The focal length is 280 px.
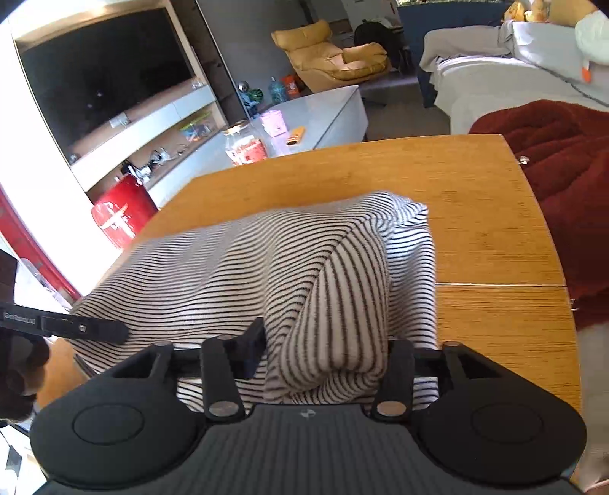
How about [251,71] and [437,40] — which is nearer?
[437,40]

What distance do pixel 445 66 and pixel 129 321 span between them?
1.66 metres

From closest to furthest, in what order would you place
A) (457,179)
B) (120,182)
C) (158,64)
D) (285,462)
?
(285,462) → (457,179) → (120,182) → (158,64)

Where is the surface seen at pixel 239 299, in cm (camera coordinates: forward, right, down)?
(16.8, -4.1, 2.4)

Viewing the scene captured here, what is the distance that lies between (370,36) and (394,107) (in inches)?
57.09

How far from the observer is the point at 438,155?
30.2 cm

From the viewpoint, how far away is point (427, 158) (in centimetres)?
30.4

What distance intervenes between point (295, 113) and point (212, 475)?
1.35 meters

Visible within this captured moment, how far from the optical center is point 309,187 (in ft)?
1.10

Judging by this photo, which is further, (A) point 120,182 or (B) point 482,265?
(A) point 120,182

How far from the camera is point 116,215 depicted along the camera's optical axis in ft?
2.82

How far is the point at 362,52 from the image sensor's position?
1.89 metres

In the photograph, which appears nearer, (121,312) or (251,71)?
(121,312)

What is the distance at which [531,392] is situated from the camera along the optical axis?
5.0cm

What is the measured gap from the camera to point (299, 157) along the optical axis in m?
0.43

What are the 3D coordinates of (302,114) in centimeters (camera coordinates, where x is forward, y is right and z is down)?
(113.3, -2.4, -63.3)

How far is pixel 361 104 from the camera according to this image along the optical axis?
4.461 ft

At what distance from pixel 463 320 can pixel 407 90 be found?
3025 millimetres

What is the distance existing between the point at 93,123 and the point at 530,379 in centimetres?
239.7

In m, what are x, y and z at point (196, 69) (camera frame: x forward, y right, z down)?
(2.191, -1.102, -1.873)

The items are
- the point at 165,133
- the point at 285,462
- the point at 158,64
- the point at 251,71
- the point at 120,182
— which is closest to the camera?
the point at 285,462

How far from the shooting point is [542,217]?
0.18 meters

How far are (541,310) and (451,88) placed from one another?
1125mm
